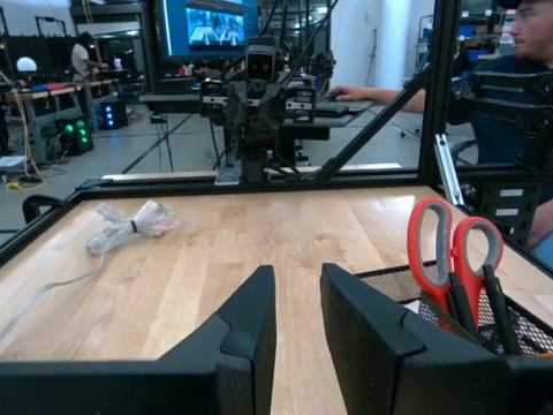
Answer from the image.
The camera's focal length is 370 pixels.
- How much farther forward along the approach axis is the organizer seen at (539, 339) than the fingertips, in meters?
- approx. 0.193 m
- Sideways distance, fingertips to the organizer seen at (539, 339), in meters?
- right: 0.256 m
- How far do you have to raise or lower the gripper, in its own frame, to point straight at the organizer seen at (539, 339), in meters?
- down: 0.179 m
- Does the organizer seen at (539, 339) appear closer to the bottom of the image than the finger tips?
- yes
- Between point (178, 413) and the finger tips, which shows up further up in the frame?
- the finger tips
